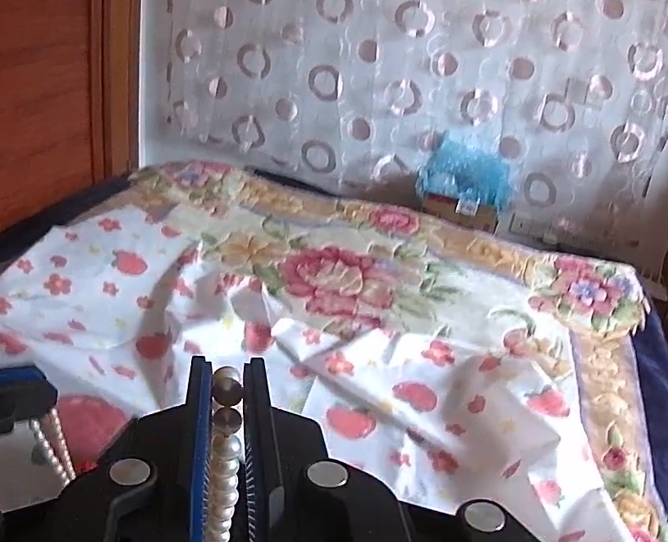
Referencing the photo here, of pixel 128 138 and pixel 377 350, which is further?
pixel 128 138

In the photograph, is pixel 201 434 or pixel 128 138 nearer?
pixel 201 434

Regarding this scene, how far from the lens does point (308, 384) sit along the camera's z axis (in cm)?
81.8

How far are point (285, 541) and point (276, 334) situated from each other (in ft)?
2.742

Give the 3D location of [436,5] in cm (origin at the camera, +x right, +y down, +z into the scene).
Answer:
(43.4, -99.3, 172.0)

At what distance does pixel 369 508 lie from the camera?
73mm

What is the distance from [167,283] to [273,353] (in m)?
0.276

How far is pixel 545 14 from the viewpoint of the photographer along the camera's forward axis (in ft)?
5.323

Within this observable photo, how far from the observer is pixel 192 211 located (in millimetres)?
1227

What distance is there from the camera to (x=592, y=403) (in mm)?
880

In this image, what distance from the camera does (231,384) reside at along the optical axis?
0.112 m

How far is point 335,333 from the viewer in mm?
952

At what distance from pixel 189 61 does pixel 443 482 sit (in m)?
2.006

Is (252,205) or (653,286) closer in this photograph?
(252,205)

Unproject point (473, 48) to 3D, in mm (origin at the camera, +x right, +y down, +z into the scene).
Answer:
(574, -835, 1773)

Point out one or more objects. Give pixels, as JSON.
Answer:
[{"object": "white pearl necklace", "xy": [222, 505]}]

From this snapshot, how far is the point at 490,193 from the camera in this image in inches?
74.69

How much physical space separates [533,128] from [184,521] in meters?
2.049
